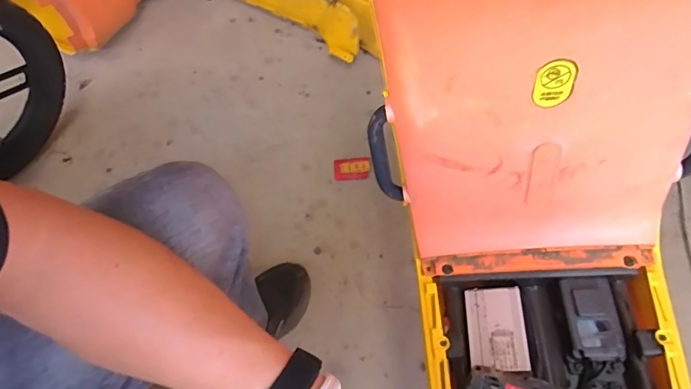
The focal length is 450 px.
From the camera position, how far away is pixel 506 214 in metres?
0.529

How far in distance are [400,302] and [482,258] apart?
0.279 m

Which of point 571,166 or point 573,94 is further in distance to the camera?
point 571,166

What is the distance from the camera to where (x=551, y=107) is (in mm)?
403

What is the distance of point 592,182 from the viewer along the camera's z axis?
48.5cm

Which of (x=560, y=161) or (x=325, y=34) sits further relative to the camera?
(x=325, y=34)

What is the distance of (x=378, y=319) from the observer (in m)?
0.804

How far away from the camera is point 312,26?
1062 mm

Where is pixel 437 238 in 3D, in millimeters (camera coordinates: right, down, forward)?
(117, 56, 570)

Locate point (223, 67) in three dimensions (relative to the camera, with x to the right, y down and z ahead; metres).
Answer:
(-0.279, -0.292, 1.028)

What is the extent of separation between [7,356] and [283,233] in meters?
0.557

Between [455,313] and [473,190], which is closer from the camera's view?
[473,190]

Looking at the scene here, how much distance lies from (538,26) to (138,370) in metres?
0.370

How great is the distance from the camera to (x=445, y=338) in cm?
54.9

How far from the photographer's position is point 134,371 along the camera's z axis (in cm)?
28.2

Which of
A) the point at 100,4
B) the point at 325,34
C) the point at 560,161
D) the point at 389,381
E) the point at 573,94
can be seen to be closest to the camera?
the point at 573,94

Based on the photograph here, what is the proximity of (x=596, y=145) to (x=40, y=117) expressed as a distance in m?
0.959

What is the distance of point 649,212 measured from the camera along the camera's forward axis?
20.37 inches

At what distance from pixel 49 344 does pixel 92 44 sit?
869mm

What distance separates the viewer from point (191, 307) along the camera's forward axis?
0.917 feet

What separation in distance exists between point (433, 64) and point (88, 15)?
83.5cm

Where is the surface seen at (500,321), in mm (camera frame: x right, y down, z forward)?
(190, 156, 550)

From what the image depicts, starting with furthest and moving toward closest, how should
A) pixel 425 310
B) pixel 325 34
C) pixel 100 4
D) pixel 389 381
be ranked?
1. pixel 325 34
2. pixel 100 4
3. pixel 389 381
4. pixel 425 310
